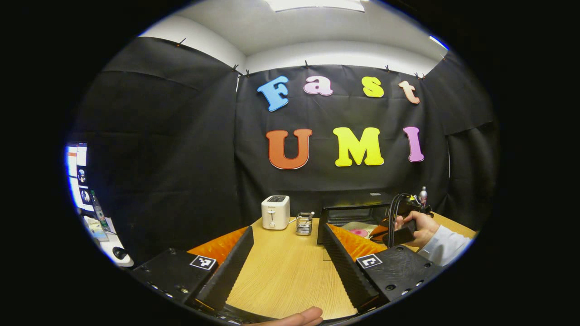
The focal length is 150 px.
### Need the farther of the oven at (355, 208) and the surface at (168, 161) from the camera.
surface at (168, 161)

### Report the depth value at the surface at (332, 121). I need it in cm. Roughly is fine. Digits only.
88

### What depth does the camera see the small metal holder at (304, 223) at in cm? Roughly is fine. Digits only.
58

### Between the wooden table at (285, 271) and the surface at (302, 79), which is at greater depth?
surface at (302, 79)

